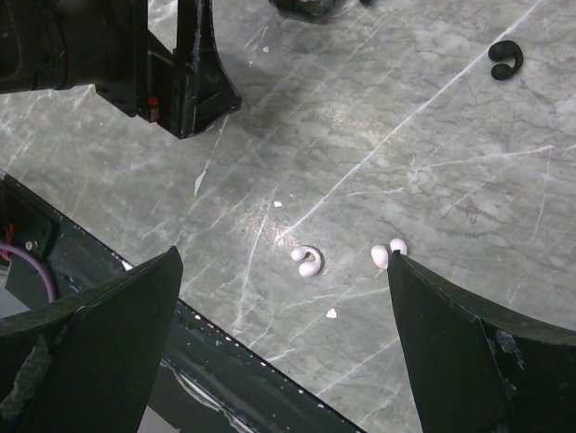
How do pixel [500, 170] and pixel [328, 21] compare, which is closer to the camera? pixel [500, 170]
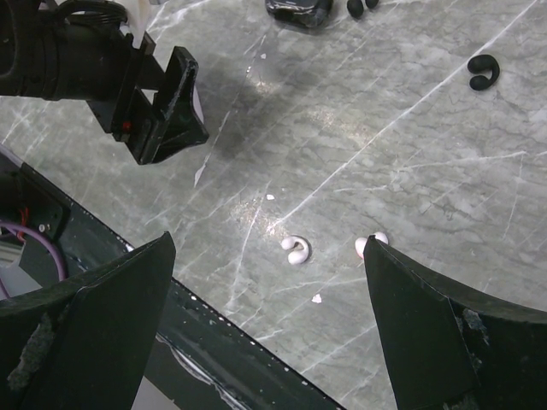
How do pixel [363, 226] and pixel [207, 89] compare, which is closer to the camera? pixel [363, 226]
